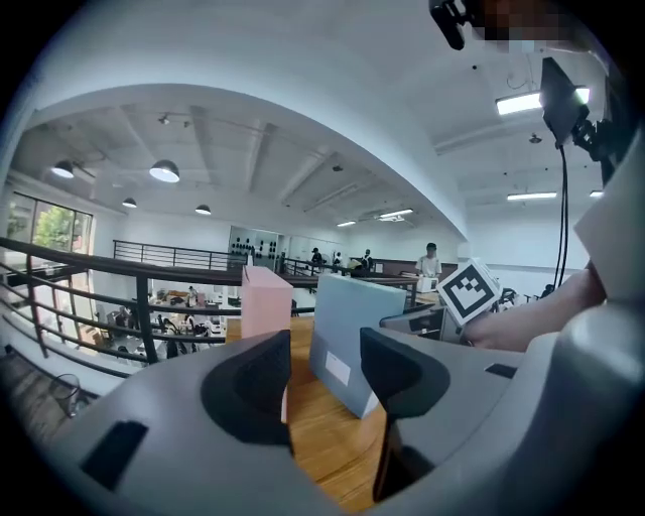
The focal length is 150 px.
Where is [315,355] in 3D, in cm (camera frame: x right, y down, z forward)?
(-2.4, 29.6, 40.9)

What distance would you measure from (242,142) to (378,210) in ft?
16.141

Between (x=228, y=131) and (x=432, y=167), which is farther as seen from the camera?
(x=228, y=131)

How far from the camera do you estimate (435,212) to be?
2.183 m

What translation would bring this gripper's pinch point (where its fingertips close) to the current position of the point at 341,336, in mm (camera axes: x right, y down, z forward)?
(33, 137, 229)

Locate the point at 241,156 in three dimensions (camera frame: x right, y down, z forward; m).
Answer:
(-2.253, -2.737, 3.423)

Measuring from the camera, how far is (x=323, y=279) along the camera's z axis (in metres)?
0.416

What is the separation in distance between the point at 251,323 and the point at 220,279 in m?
0.714

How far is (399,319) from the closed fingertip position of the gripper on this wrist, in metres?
0.162

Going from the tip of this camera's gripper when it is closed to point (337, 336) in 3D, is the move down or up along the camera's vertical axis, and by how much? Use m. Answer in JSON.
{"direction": "down", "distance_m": 0.143}

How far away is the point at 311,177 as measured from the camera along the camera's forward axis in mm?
4324

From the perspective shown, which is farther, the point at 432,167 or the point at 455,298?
the point at 432,167

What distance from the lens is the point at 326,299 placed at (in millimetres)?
400

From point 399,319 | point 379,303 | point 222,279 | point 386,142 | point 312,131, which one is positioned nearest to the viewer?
point 399,319

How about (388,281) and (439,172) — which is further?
(439,172)

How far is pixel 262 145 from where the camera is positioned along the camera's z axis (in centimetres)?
307.8

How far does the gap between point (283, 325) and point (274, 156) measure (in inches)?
176.95

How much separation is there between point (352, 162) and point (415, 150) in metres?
1.918

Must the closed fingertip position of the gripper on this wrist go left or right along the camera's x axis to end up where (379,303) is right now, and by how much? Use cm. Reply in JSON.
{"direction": "right", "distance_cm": 10.0}

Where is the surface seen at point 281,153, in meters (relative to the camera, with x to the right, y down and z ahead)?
(-1.083, -2.649, 3.402)

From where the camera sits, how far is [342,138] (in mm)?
1066

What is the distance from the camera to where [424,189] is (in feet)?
5.833

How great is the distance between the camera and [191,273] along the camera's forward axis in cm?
64.7

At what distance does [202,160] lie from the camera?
314.6cm

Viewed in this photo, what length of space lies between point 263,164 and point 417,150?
394.6 cm

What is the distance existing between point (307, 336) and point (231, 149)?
14.974 ft

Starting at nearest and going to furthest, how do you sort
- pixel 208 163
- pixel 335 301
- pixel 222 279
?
1. pixel 335 301
2. pixel 222 279
3. pixel 208 163
